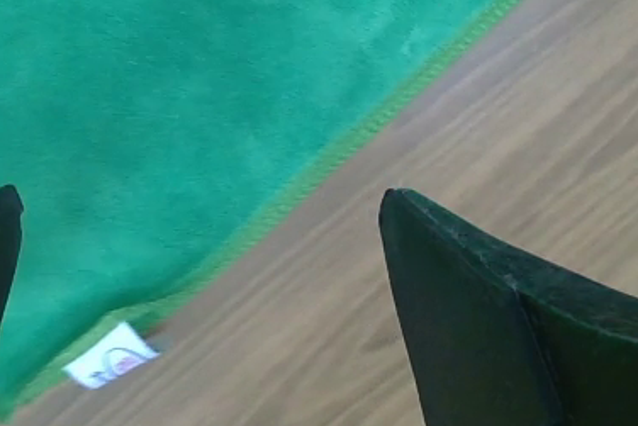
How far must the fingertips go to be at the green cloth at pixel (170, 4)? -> 89 millimetres
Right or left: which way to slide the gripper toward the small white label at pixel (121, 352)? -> left
